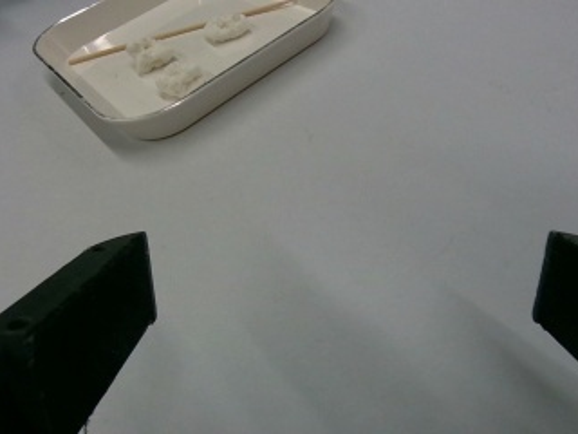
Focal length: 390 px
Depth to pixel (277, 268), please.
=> around 13.7 centimeters
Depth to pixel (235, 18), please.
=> around 23.5 centimeters
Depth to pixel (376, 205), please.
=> around 14.6 centimeters
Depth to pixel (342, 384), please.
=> around 10.9 centimeters
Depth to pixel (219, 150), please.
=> around 18.1 centimeters
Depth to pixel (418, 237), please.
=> around 13.4 centimeters
